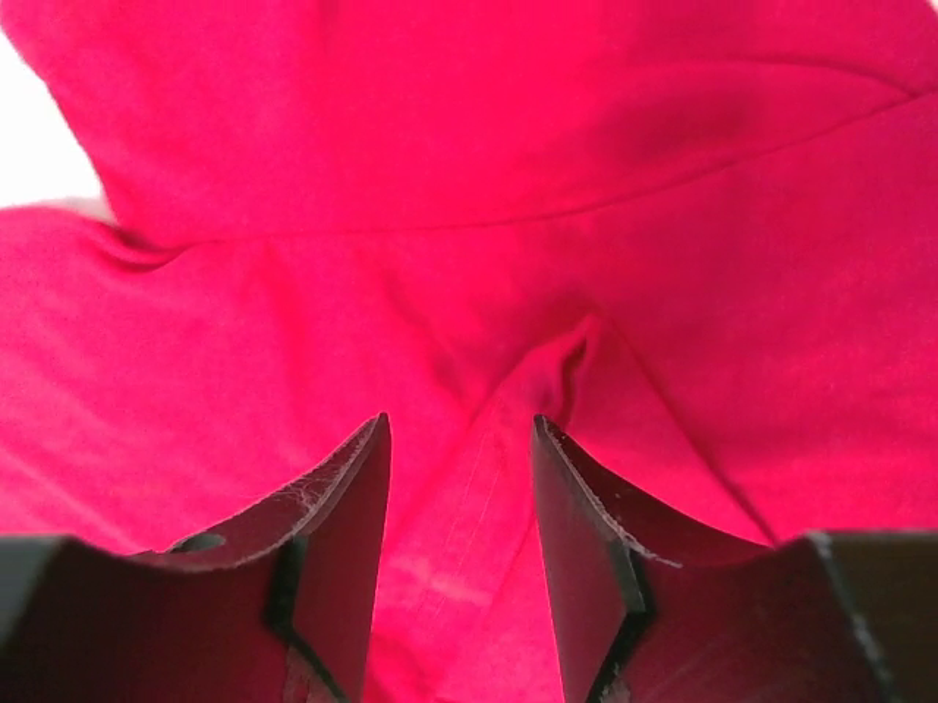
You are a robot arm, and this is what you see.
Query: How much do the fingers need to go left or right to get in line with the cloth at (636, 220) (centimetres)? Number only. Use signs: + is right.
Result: +4.2
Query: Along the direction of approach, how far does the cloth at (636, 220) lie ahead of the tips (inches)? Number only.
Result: 1.2
